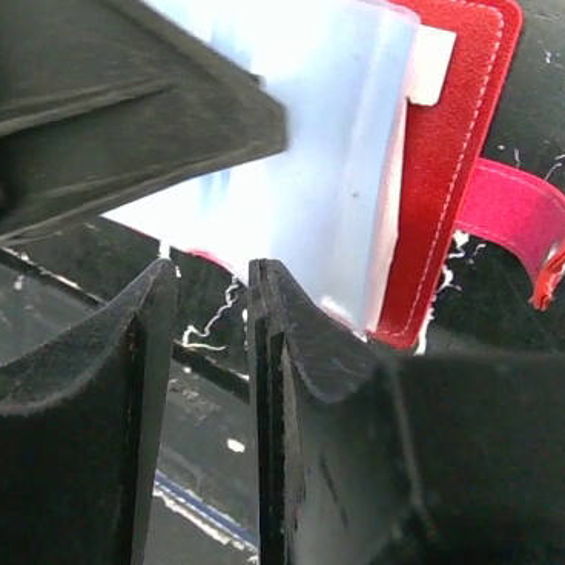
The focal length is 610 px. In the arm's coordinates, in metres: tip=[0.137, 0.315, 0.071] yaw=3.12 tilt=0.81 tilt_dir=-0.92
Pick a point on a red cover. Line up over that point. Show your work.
Red cover: at (455, 189)
Going straight down, the gripper lands at: (298, 221)
Error right in the image ≈ 0.045 m
Error up in the image ≈ 0.016 m
Image right, in the arm's axes = (cos(yaw), sin(yaw)) = (cos(3.12), sin(3.12)) = (-1.000, 0.022)
Image up, in the arm's axes = (-sin(yaw), cos(yaw)) = (-0.022, -1.000)
Move = error right × image right + error up × image up = 0.045 × (-1.000, 0.022) + 0.016 × (-0.022, -1.000) = (-0.045, -0.015) m
New position = tip + move = (0.137, 0.315) + (-0.045, -0.015) = (0.092, 0.300) m
Length of the move = √((-0.045)² + (-0.015)²) = 0.047 m
Lined up before moving (within 0.02 m)? 0.047 ≥ 0.02, so no
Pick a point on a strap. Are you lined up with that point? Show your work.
Strap: at (516, 211)
Going straight down, the gripper lands at: (298, 221)
Error right in the image ≈ 0.061 m
Error up in the image ≈ 0.012 m
Image right, in the arm's axes = (cos(yaw), sin(yaw)) = (cos(3.12), sin(3.12)) = (-1.000, 0.022)
Image up, in the arm's axes = (-sin(yaw), cos(yaw)) = (-0.022, -1.000)
Move = error right × image right + error up × image up = 0.061 × (-1.000, 0.022) + 0.012 × (-0.022, -1.000) = (-0.061, -0.011) m
New position = tip + move = (0.137, 0.315) + (-0.061, -0.011) = (0.076, 0.304) m
Length of the move = √((-0.061)² + (-0.011)²) = 0.062 m
Lined up (within 0.02 m)? 0.062 ≥ 0.02, so no
